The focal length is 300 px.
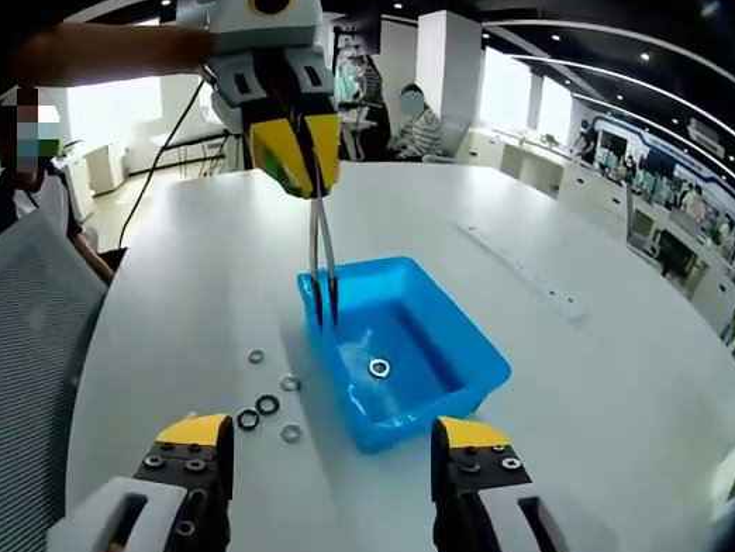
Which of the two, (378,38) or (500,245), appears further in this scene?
(378,38)

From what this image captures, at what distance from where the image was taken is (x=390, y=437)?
17.1cm

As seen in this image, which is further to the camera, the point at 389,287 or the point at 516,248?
the point at 516,248

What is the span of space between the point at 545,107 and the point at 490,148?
3238mm

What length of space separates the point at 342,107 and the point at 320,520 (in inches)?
80.84

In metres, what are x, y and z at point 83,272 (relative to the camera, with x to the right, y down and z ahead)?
(-0.360, -0.009, 0.252)

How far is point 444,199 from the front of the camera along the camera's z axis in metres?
0.654

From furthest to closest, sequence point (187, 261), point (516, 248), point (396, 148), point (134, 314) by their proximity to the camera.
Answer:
point (396, 148), point (516, 248), point (187, 261), point (134, 314)

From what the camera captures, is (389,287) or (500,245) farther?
(500,245)

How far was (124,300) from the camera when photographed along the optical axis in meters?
0.275

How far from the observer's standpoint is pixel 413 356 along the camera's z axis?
10.42 inches

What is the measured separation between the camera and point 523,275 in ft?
1.356

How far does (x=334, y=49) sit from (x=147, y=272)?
1.952 m

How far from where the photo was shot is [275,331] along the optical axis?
0.274 metres

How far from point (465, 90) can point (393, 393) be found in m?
4.628

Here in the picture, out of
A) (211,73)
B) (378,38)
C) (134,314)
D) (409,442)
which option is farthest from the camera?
(378,38)

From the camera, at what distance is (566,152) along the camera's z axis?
380.0 cm

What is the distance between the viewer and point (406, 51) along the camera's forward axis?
3.458m

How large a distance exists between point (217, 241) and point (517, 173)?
3247 mm

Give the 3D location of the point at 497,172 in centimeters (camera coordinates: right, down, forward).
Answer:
(52.2, -40.8, 105.1)

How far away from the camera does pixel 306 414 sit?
0.673 ft

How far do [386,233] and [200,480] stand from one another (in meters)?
0.445

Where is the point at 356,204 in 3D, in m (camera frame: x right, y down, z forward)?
(-0.019, -0.138, 0.568)
